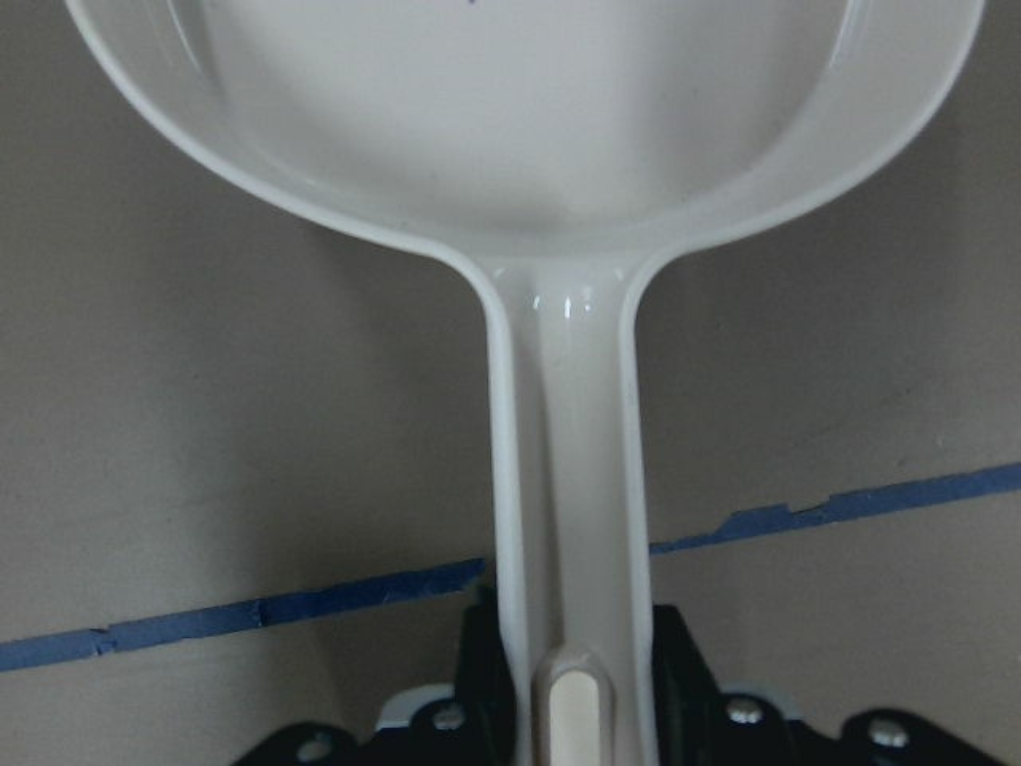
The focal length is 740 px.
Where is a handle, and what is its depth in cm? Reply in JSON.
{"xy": [571, 541], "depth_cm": 16.7}
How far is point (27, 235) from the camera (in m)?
0.244
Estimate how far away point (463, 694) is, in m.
0.121
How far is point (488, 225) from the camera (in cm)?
23.3
